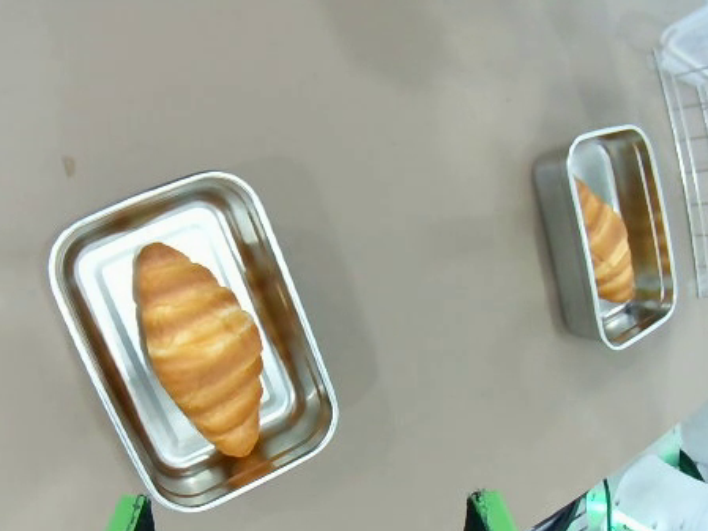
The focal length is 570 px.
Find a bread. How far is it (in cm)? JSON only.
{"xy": [202, 341], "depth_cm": 32.8}
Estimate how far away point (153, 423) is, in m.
0.369
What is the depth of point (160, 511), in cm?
38.0
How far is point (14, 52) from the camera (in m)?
0.306
